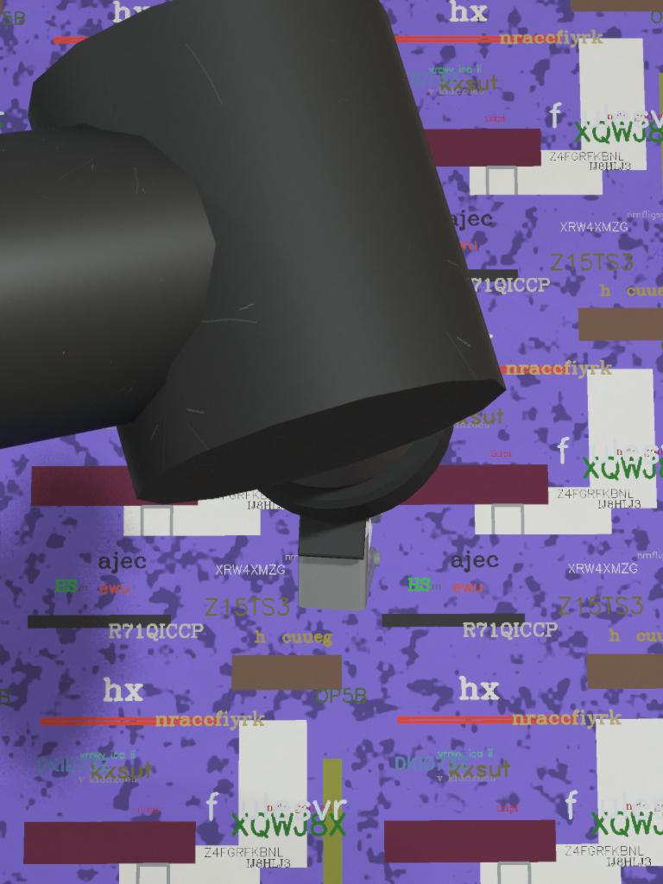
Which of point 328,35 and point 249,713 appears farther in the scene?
point 249,713

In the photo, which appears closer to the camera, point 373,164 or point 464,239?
point 373,164

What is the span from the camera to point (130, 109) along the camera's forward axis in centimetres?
36.3

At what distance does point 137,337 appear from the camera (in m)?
0.350

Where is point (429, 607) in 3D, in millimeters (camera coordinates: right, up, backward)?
(45, -77, -939)

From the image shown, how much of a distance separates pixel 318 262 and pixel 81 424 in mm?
51

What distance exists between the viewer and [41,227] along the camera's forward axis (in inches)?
13.44

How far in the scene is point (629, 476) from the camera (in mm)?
949

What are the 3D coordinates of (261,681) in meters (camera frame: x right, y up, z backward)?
(-0.032, -0.110, -0.933)

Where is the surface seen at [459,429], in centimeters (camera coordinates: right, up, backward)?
(6.0, 0.6, -95.2)

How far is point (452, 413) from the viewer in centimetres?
39.5

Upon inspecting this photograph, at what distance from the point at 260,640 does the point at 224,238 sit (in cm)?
59.6

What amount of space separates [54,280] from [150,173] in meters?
0.029

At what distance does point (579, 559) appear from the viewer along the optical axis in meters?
0.942

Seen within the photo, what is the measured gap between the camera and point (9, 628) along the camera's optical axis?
93.7 centimetres

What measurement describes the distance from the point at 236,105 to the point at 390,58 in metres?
0.037

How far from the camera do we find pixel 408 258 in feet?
1.186

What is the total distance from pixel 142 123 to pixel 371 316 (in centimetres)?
5.4

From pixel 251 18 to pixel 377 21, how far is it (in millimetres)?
30

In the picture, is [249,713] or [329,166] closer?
[329,166]

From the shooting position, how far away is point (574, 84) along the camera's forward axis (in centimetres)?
98.0
